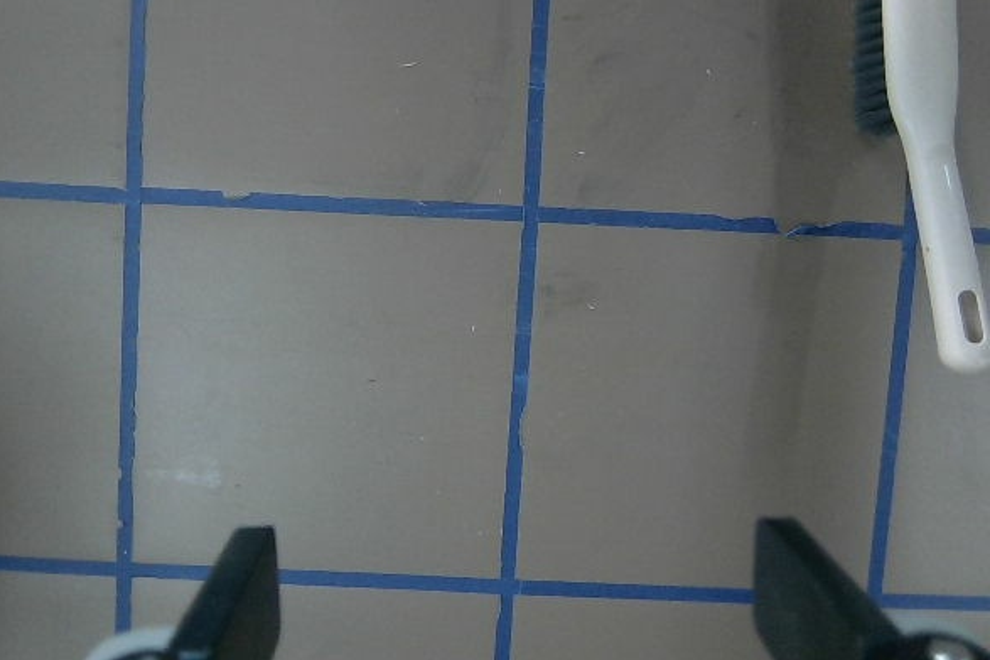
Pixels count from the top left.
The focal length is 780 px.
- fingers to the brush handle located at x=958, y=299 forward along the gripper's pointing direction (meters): 0.252
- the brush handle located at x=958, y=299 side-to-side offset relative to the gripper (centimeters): 24.9 right
